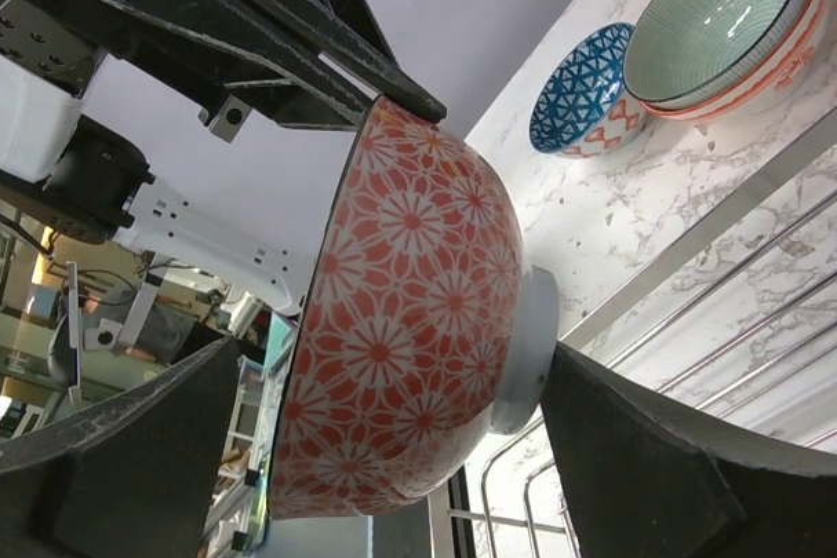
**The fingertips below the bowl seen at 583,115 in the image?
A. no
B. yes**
B

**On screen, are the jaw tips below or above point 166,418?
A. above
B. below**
A

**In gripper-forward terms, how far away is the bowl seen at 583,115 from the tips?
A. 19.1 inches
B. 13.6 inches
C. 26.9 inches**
B

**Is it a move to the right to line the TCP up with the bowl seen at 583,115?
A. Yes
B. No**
A

